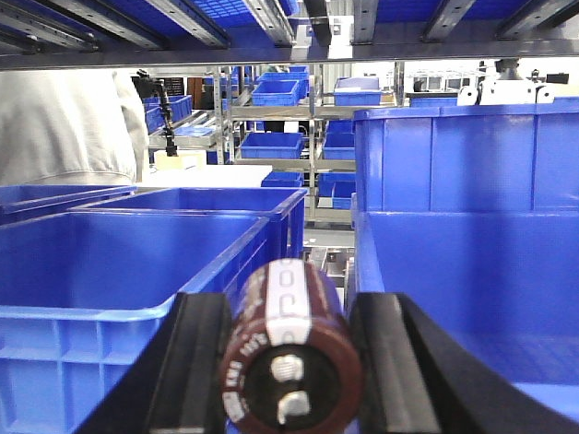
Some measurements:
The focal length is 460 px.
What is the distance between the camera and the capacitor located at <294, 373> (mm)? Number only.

93

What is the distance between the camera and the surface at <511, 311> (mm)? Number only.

586

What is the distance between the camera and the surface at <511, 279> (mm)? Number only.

578

